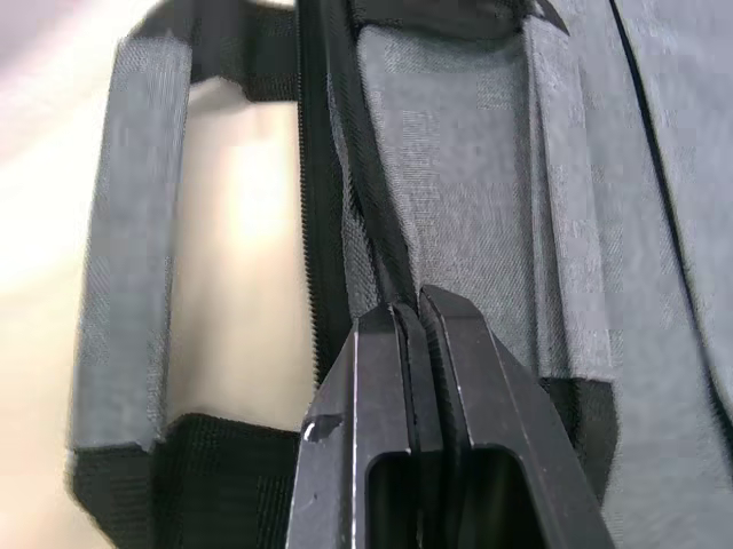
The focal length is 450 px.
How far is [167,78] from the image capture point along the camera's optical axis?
4.19 inches

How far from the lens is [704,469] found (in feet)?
0.355

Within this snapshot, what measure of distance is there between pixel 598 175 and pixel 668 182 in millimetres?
26

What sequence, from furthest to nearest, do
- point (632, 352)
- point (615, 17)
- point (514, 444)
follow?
point (615, 17)
point (632, 352)
point (514, 444)

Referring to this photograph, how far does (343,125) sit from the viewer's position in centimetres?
11.4

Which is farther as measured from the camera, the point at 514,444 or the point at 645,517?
the point at 645,517

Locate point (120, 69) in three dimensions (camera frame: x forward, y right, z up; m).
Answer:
(0.103, -0.057, 0.047)

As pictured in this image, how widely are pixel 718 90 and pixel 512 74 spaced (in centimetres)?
8.0

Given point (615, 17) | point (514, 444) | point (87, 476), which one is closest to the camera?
point (514, 444)

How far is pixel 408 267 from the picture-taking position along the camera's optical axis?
0.101m

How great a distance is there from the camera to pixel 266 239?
0.114 m

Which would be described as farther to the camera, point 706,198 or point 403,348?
point 706,198

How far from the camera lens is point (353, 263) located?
10.4 cm

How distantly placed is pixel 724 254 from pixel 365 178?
0.106m

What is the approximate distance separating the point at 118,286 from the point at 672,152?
16.1 cm

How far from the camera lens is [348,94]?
117 mm

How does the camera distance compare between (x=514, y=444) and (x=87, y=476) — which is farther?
(x=87, y=476)

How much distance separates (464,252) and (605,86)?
0.280 feet

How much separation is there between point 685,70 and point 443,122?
101 mm

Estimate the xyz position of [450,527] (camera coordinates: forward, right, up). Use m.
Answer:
(0.061, 0.012, -0.035)

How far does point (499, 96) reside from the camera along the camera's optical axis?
0.424 feet

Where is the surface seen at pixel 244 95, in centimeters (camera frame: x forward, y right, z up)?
(12.8, -3.5, 5.1)

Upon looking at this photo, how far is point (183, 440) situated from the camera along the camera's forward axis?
90 mm
